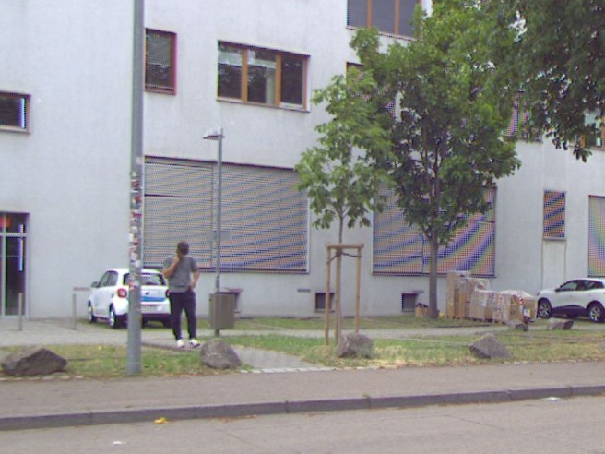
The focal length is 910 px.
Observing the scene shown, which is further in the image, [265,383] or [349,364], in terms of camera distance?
[349,364]

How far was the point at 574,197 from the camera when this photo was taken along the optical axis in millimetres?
37739

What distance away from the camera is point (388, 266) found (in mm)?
33544

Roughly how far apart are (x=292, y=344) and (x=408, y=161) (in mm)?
16749

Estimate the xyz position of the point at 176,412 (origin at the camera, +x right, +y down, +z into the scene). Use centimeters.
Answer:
(-121, 175, 901)

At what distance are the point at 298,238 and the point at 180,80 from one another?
6378mm

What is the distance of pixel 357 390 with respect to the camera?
992cm

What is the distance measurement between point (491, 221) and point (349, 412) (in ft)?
90.2

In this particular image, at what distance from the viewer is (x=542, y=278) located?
3673 centimetres

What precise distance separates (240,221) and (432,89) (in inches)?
309

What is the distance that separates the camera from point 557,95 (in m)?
19.5

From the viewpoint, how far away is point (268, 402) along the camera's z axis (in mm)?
9412

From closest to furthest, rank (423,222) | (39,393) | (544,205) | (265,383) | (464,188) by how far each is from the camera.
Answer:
(39,393) → (265,383) → (464,188) → (423,222) → (544,205)

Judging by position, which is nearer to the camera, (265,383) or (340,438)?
(340,438)

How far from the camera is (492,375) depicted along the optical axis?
37.7 ft

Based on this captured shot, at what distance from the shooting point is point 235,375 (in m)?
11.1

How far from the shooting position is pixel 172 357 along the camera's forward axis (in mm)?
12303

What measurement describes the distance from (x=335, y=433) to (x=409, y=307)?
85.0ft

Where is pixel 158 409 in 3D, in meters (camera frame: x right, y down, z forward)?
(-1.38, 1.71, 8.95)

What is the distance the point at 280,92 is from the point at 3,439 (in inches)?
1167

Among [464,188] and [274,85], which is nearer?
[464,188]

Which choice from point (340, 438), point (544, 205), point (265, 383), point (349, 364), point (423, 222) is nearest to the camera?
point (340, 438)

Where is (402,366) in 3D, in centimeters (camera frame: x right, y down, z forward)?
(138, 184, 1228)
